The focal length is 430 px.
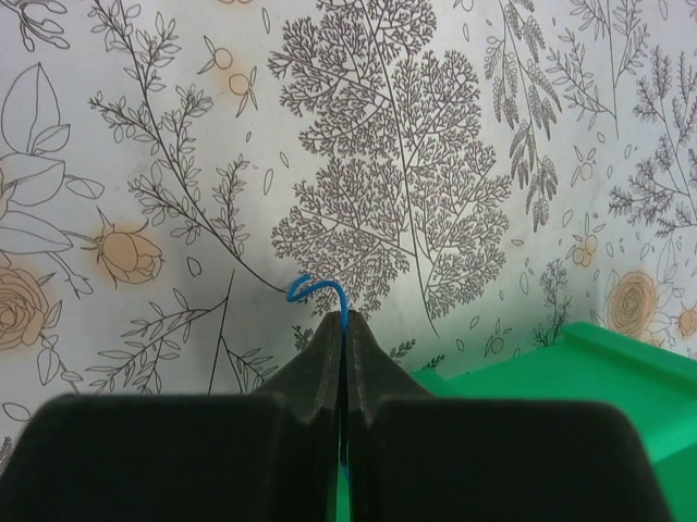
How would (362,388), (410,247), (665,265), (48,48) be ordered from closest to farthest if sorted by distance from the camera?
(362,388) → (48,48) → (410,247) → (665,265)

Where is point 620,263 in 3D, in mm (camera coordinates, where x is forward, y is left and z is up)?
(225, -144, 1)

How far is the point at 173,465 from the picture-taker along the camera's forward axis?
0.100ft

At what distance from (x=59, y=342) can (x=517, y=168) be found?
0.189 m

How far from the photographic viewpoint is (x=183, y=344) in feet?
0.491

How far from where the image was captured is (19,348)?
13.1 centimetres

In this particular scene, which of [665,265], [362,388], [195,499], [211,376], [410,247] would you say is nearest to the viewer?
[195,499]

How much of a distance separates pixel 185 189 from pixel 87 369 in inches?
2.66

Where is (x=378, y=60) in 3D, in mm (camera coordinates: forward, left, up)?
(158, -11, 76)

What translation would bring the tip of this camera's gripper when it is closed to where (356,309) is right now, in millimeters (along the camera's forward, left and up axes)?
(23, -4, 2)

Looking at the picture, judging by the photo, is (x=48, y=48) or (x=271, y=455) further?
(x=48, y=48)

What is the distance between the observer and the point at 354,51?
154 millimetres

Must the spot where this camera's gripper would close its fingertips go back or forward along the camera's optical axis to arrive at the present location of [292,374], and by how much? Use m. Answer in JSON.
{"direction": "back", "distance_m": 0.061}

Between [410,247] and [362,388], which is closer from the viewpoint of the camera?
[362,388]

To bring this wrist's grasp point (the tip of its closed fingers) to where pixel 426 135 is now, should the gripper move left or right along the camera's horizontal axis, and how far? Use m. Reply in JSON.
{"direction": "right", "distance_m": 0.032}

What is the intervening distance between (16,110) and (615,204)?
0.823 feet

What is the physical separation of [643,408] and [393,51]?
15.5 centimetres

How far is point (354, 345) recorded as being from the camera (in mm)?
107

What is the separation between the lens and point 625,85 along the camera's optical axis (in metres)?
0.205

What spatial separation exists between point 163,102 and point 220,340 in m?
0.082

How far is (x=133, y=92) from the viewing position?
5.16 inches

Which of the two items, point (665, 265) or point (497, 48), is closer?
point (497, 48)

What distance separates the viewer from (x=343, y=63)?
15.3 centimetres

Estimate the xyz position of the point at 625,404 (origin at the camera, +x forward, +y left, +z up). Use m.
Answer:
(0.149, -0.097, -0.049)

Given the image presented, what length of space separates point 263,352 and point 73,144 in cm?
9.2

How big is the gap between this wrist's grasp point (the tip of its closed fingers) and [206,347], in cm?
5.1

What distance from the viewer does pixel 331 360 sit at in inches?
3.81
